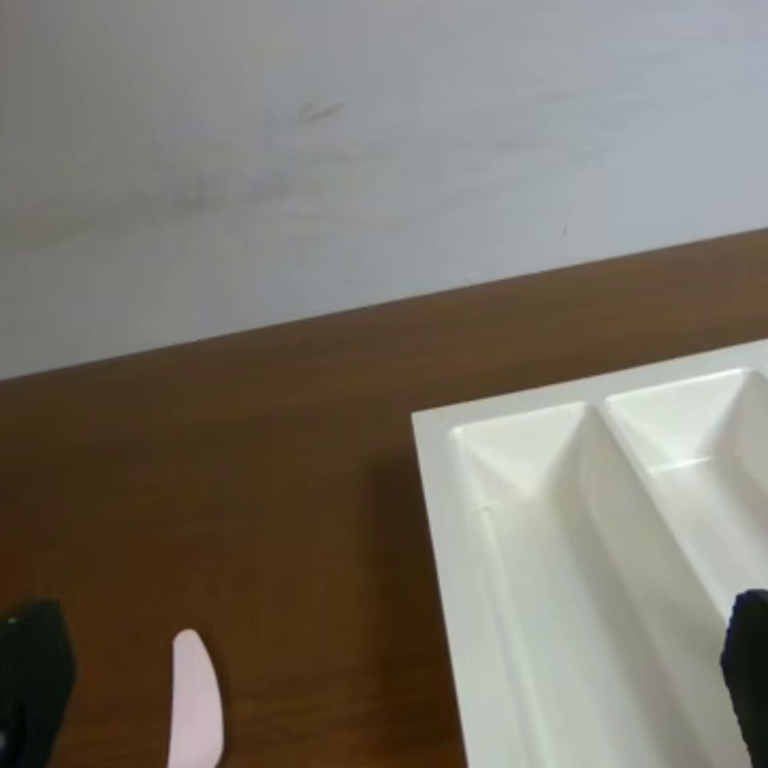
In the picture from the camera on the wrist, what's the up/down difference between the pale plastic knife at x=197, y=705 and the gripper's direction line in mm? No need to be exact.
Down: 177 mm.
How far does the hand have to reach forward to get level with the pale plastic knife at x=197, y=705 in mm? No need to be exact.
Roughly 131 mm.
Sideways adjustment for the pale plastic knife at x=197, y=705 in mm? No need to be exact.
Left: 87 mm.
